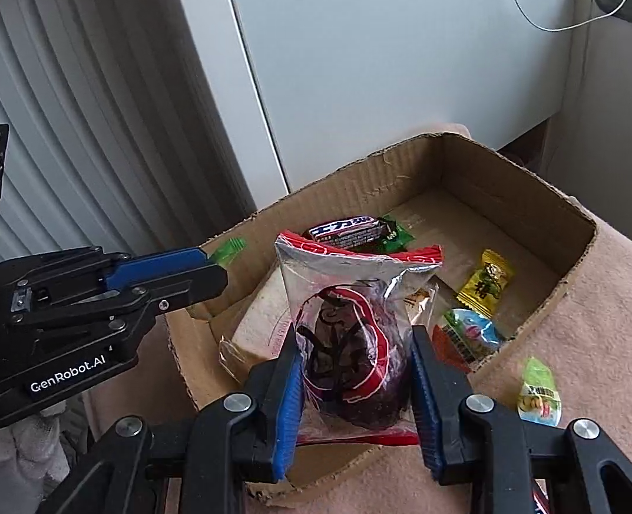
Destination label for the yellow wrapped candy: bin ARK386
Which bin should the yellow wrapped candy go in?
The yellow wrapped candy should go in bin ARK386.
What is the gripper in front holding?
A clear and red snack packet with dark contents
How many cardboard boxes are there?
There is one cardboard box.
From this vantage point, how far off is the small green-and-blue candy located at (539, 391)? Round it.
approx. 7 inches
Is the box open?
Yes, it's open.
Range to pixel (277, 299)? Round it.
approx. 9 inches
Is pixel (346, 369) more distant from the camera than 7 inches? Write 1 for yes and 0 for no.
0
